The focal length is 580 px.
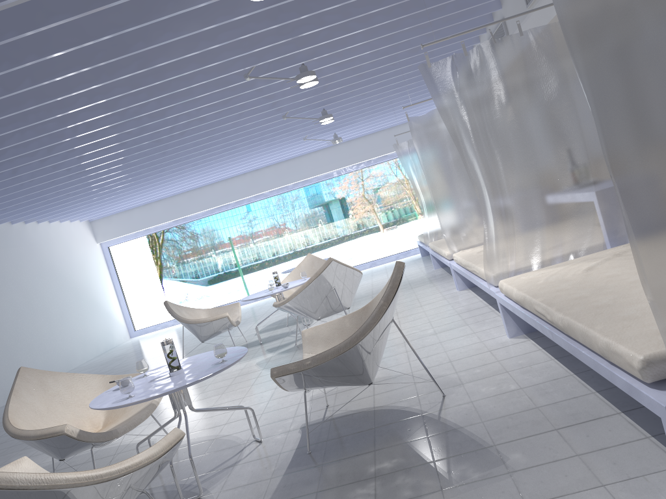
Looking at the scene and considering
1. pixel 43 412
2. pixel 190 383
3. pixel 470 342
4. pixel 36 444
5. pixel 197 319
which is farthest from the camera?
pixel 197 319

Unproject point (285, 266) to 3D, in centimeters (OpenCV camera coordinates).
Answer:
(-107, 37, 1297)

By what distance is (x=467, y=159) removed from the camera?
12.4ft

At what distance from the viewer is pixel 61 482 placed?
5.75 feet

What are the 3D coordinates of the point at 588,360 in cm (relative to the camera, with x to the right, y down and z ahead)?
(96, 42, 217)

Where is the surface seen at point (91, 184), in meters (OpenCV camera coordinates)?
(-3.22, -0.86, 7.70)

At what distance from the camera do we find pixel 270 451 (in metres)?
3.00

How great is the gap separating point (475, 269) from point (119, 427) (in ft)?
9.15

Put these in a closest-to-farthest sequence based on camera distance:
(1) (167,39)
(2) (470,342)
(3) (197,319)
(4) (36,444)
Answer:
1. (4) (36,444)
2. (1) (167,39)
3. (2) (470,342)
4. (3) (197,319)

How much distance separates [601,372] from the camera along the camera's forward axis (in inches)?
80.9

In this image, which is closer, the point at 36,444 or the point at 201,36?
the point at 36,444

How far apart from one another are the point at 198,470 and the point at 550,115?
299cm

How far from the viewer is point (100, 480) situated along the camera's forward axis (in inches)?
71.5

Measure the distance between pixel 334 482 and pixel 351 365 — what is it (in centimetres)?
54

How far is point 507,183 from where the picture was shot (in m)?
3.74

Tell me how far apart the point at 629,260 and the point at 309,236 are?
1007 cm

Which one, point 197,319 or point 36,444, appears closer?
point 36,444

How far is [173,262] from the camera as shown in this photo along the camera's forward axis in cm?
1314

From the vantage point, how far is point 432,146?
590 cm

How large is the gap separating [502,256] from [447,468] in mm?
1815

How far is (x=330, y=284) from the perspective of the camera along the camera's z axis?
5287mm

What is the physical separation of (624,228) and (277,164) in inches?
316

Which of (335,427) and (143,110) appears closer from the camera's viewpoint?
(335,427)
